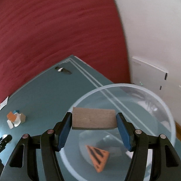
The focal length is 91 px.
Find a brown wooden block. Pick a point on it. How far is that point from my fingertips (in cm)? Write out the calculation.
Where the fingertips would meet: pixel (94, 115), depth ~ 12.9 cm
Brown wooden block: pixel (93, 120), depth ~ 11.0 cm
Ahead = object depth - fingertip depth = 11.0 - 12.9 = -1.9 cm
Right of the fingertips ~ -0.1 cm
Down from the fingertips ~ 0.0 cm
Straight-line distance = sqrt(ahead**2 + right**2 + down**2) = sqrt((-1.9)**2 + (-0.1)**2 + 0.0**2) = 1.9 cm
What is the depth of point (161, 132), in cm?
12.9
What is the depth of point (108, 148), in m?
0.15
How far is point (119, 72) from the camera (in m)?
0.89
